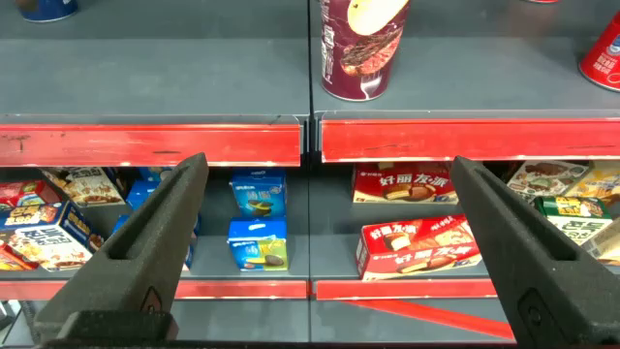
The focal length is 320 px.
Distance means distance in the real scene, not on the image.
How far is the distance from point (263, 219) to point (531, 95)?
409mm

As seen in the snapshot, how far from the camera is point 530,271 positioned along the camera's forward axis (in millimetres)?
78

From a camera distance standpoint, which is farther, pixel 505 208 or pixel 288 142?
pixel 288 142

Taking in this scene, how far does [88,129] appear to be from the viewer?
11.65 inches

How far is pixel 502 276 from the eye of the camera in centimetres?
9.0

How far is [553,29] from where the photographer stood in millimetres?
368

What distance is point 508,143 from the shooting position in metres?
0.288

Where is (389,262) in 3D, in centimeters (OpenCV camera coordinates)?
(14.3, 15.0, 53.9)

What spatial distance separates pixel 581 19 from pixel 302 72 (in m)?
0.353

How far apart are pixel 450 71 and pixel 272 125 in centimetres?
19.4

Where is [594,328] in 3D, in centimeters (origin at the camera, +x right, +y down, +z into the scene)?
(5.6, 3.0, 6.1)

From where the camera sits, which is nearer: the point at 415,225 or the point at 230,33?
the point at 230,33

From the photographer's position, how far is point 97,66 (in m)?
0.355

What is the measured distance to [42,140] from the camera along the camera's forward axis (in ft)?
0.989

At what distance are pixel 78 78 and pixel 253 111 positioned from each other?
0.672 feet

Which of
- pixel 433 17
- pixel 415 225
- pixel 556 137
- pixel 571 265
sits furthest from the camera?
pixel 415 225

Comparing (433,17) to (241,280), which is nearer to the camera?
(433,17)

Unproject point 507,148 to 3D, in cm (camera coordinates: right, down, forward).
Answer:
(18.7, -2.5, 29.0)

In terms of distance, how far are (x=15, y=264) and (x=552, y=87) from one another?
85.9 centimetres

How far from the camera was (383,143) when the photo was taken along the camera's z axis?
0.288m

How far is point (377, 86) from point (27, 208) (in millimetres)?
588

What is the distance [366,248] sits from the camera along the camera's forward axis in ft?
1.761

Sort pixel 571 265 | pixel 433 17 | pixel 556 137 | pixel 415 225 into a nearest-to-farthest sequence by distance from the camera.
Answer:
pixel 571 265 → pixel 556 137 → pixel 433 17 → pixel 415 225
